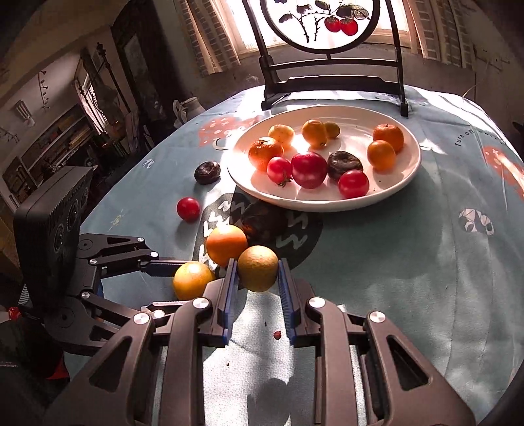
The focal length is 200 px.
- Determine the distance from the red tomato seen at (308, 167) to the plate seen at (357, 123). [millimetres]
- 177 millimetres
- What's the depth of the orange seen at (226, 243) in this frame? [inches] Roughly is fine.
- 7 inches
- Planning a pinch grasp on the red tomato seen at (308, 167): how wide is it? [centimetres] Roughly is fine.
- 4 centimetres
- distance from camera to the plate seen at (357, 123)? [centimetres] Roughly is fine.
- 28 centimetres
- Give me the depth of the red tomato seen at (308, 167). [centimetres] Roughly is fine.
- 19 centimetres
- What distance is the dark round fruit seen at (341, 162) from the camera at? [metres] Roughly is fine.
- 0.20 metres
